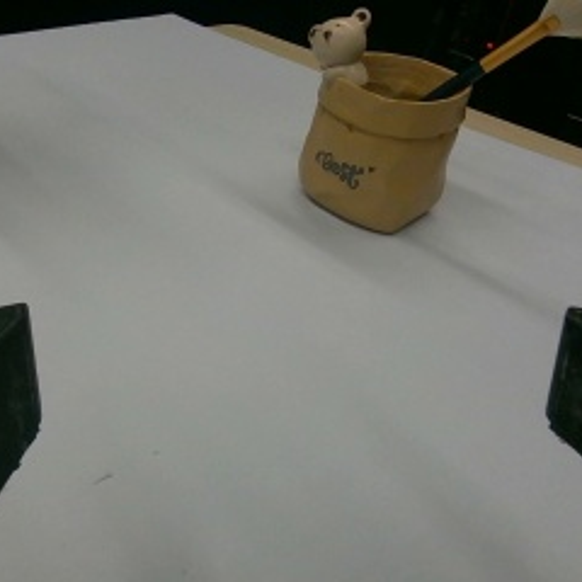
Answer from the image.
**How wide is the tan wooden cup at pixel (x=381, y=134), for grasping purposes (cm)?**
7.4 centimeters

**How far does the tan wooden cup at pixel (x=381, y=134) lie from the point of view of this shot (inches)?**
10.4 inches

